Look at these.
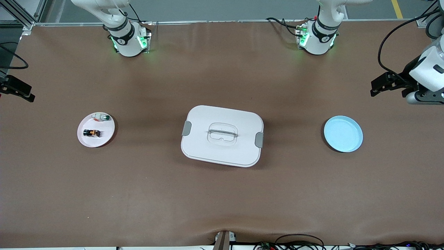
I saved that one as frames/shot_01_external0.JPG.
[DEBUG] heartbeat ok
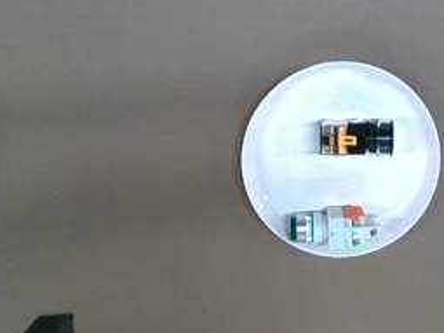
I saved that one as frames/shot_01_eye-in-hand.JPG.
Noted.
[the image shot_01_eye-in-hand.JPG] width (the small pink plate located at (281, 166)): 18.7 cm.
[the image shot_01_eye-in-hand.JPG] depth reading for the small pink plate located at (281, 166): 63.4 cm.
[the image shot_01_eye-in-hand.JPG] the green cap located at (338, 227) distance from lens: 62.1 cm.
